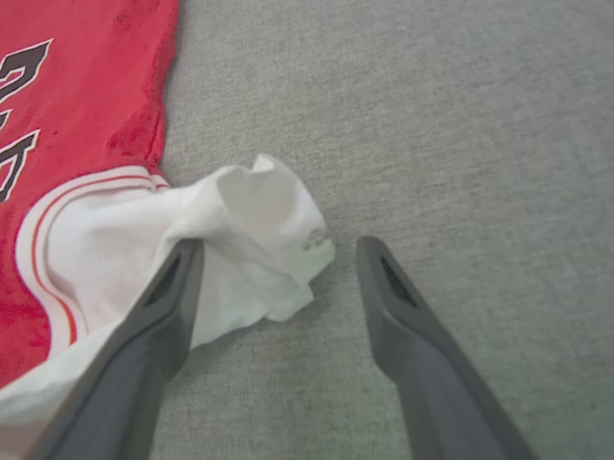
<question>Which sits closer to the camera, the surface at (199,391) or the surface at (207,51), in this frame? Tell me briefly.</question>
<answer>The surface at (199,391) is closer to the camera.</answer>
<question>Which of the surface at (329,307) and the surface at (532,12) is at the greater distance from the camera? Tell me briefly.</question>
<answer>The surface at (532,12) is further.</answer>
<question>Give me the depth of the surface at (387,66). Tell me briefly.</question>
<answer>177 millimeters, roughly.</answer>
<question>I want to know how far the surface at (260,359) is from the camera. Tell me briefly.</question>
<answer>The depth is 136 millimeters.</answer>
<question>Give me the direct distance from the surface at (329,307) to the surface at (260,359). Tell me briefly.</question>
<answer>It's about 28 millimeters.</answer>
